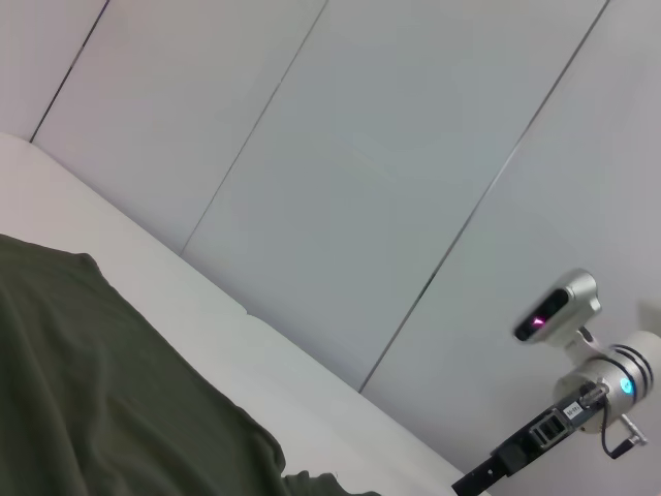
I'd like the distance from the camera to the pale panelled wall seen at (362, 155).
About 96.1 cm.
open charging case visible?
no
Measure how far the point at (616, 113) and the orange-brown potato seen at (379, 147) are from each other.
I can't see the orange-brown potato here.
